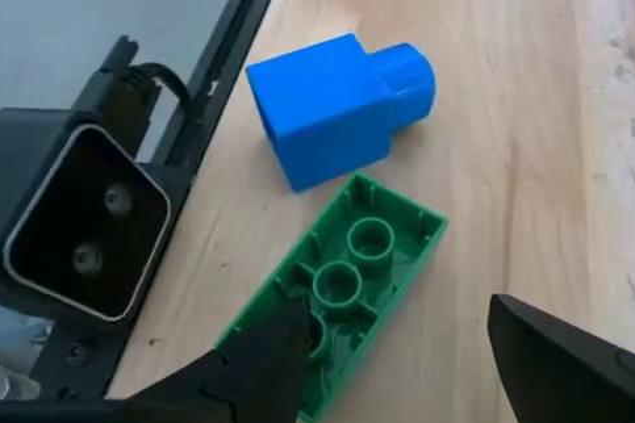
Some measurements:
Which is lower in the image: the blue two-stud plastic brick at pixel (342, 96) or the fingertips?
the fingertips
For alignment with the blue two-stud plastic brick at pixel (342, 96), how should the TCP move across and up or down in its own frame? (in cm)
left 1.5 centimetres, up 5.1 centimetres
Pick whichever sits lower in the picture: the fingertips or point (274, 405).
point (274, 405)
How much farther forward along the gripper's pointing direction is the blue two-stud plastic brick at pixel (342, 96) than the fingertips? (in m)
0.038 metres
